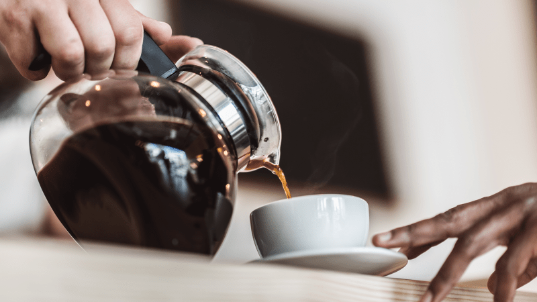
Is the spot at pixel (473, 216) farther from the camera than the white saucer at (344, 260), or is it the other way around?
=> the spot at pixel (473, 216)
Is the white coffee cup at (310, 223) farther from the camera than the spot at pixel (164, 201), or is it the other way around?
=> the white coffee cup at (310, 223)
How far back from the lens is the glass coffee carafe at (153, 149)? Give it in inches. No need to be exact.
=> 18 in
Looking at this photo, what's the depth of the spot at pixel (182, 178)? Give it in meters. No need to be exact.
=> 0.45 m
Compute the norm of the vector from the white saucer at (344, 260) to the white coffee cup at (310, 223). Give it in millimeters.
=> 75 mm
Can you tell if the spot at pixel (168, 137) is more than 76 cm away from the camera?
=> no
